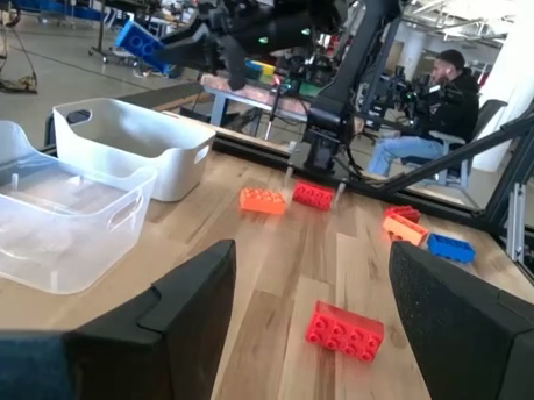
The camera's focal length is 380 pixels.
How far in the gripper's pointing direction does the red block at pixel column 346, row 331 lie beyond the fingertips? 17 centimeters
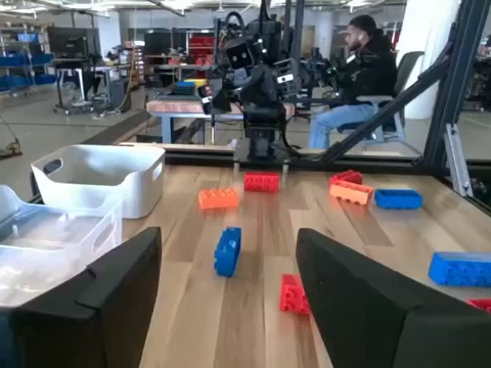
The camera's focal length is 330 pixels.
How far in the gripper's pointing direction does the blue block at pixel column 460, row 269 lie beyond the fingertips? 21 centimeters
